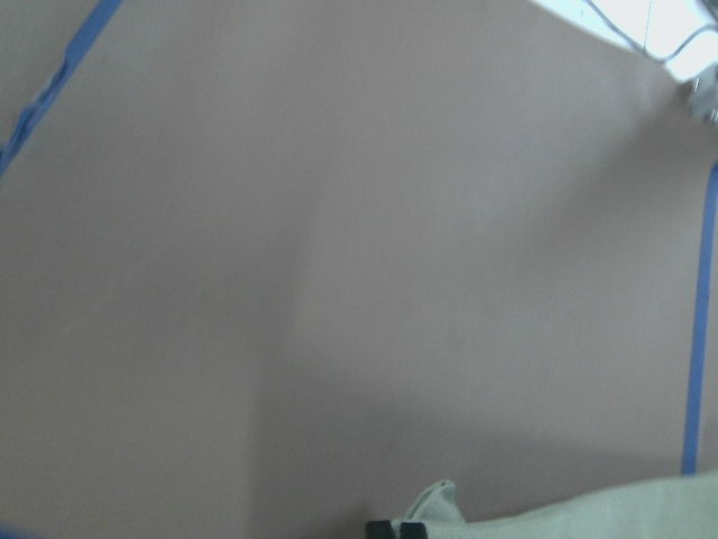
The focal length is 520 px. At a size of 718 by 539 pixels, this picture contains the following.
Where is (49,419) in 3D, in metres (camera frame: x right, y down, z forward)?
(-0.130, 0.062, 0.219)

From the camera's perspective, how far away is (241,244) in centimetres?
26.5

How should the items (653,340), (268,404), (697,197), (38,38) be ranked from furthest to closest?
(697,197), (653,340), (38,38), (268,404)

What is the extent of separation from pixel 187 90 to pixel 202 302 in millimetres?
118

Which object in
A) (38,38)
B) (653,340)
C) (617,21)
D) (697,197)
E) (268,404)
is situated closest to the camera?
(268,404)

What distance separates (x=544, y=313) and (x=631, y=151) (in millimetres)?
148

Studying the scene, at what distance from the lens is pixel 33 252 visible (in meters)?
0.237

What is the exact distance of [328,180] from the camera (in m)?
0.289

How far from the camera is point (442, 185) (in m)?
0.309

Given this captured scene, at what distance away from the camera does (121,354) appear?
23.4cm

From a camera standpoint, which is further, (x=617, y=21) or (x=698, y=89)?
(x=617, y=21)

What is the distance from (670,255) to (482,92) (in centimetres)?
16.3

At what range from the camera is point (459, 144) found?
32.2 cm

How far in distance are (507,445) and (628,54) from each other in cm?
30.6

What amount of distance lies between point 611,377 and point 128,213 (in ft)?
0.906

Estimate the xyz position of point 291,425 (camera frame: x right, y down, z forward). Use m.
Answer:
(-0.032, 0.072, 0.245)

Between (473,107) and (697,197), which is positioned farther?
(697,197)

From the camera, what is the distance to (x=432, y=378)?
26.9 cm

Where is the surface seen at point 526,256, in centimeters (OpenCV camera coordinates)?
(9.9, -1.0, 31.0)

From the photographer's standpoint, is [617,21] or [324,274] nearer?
[324,274]

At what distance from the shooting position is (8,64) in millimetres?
259

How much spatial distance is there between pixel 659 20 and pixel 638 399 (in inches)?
19.42

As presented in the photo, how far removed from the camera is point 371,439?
9.90 inches
